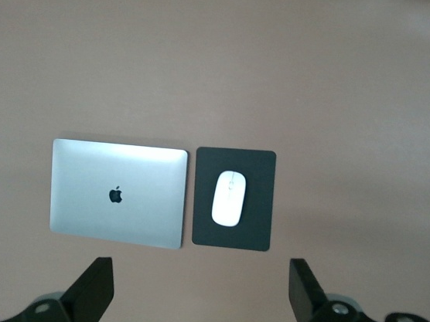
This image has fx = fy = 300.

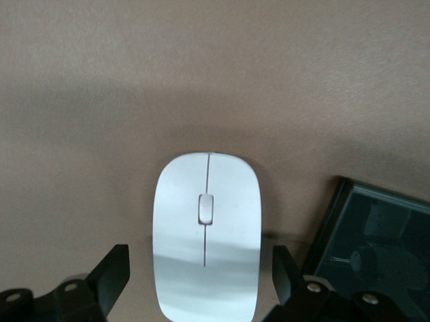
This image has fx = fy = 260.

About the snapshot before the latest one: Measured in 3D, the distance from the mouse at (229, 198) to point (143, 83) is 30.0 centimeters.
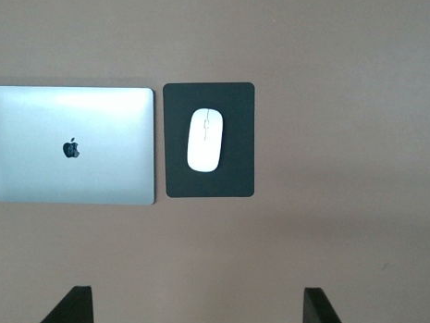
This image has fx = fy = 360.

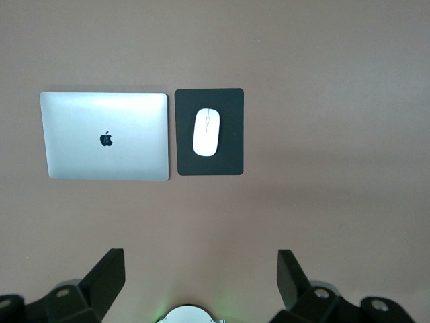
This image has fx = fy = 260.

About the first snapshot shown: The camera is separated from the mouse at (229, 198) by 60.7 centimeters.
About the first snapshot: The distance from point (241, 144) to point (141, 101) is 22.9 centimeters.
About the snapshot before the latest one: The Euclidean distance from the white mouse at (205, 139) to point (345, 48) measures 29.6 centimeters.
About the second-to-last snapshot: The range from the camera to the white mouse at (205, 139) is 64.1 centimeters.
